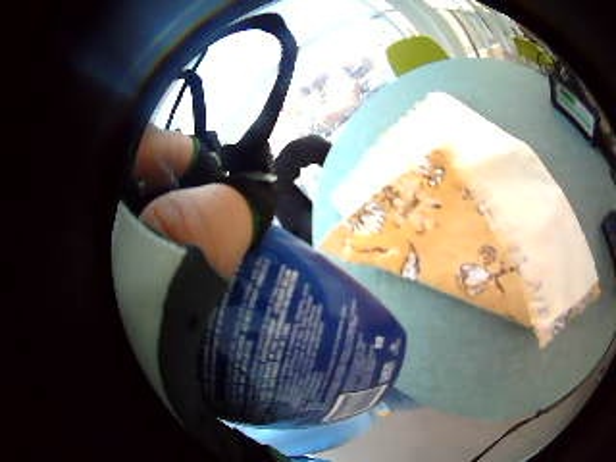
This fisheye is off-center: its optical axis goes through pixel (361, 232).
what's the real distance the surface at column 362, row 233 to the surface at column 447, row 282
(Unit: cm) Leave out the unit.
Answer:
10.8
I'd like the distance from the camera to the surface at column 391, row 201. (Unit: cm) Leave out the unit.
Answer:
16.9
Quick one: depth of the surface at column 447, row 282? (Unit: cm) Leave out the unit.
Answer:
14.1
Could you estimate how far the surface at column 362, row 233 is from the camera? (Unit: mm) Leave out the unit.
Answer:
183
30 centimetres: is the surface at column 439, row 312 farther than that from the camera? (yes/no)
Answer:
no
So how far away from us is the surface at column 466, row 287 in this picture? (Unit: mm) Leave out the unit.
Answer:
120
